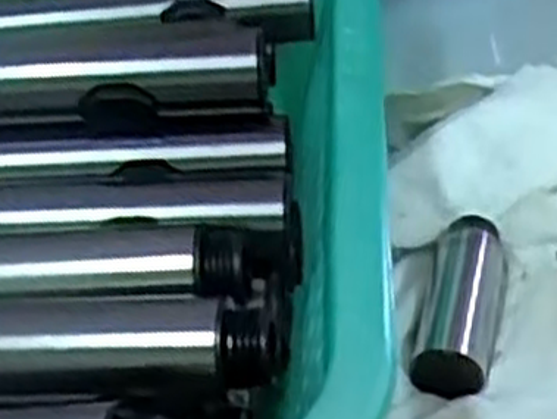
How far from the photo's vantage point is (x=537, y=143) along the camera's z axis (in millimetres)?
421

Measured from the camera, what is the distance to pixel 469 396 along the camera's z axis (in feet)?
1.169

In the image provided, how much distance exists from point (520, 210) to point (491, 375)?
78mm

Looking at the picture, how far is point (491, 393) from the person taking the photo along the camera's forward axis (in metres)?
0.355

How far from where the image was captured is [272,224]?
303 mm

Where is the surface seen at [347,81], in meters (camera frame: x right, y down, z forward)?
(0.021, -0.040, 0.338)

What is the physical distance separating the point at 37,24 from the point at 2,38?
0.047ft

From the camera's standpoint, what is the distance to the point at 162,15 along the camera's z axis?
15.58 inches

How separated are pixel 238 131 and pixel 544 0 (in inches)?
24.15

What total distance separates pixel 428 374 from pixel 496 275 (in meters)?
0.066

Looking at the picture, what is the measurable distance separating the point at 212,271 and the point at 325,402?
5.8 cm

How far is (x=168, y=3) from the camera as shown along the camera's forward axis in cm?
39.7

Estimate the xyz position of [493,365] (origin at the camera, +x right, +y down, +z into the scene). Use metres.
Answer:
(0.072, 0.052, 0.366)

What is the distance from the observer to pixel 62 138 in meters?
0.327

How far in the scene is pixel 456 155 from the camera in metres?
0.424

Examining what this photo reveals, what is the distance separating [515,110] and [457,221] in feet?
0.173

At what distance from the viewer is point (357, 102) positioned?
13.08 inches

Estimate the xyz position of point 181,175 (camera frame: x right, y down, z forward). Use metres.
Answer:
(-0.029, -0.010, 0.319)
